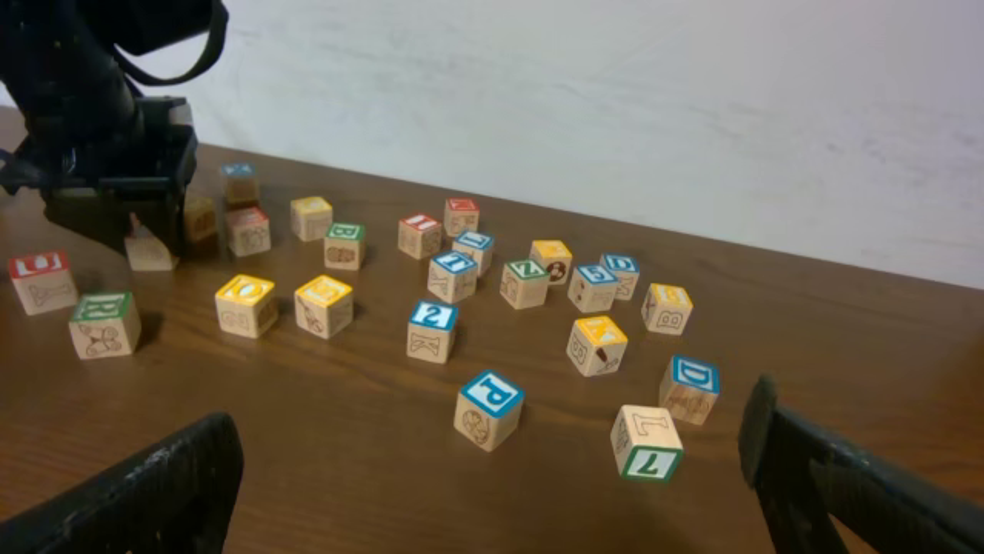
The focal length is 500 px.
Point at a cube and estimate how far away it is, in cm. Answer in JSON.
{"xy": [42, 279], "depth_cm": 33.2}
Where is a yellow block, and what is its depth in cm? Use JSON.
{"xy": [323, 291], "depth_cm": 36.0}
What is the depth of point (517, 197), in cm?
62.7
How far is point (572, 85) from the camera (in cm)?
55.1
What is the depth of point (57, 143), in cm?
29.5
